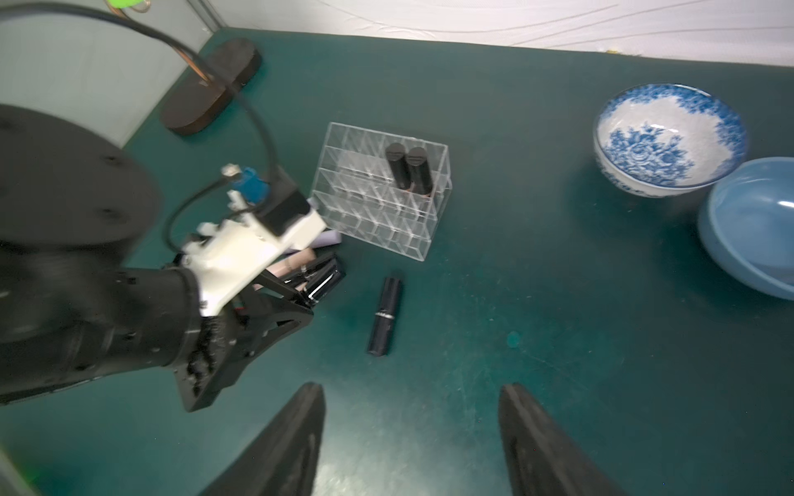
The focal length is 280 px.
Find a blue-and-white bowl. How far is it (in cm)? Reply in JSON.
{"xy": [668, 138], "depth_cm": 29.5}
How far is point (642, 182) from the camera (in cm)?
26.0
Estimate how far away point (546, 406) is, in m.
0.247
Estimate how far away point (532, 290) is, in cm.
28.7
